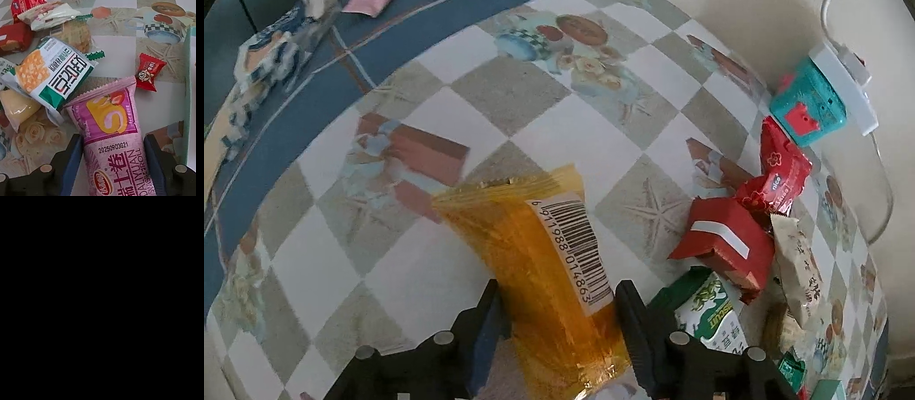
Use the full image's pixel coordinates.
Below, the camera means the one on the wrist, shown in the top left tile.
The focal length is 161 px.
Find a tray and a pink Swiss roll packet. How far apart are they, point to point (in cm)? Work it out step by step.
Tray: at (189, 94), depth ≈ 12.1 cm
Pink Swiss roll packet: at (114, 144), depth ≈ 10.0 cm
Gap in the image plane ≈ 7.0 cm
Depth gap = 12.1 - 10.0 = 2.1 cm
Distance = sqrt(gap in the image plane^2 + depth gap^2) = sqrt(7.0^2 + 2.1^2) = 7.3 cm
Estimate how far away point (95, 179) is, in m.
0.094
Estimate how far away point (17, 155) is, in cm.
13.4
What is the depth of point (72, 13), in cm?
16.9
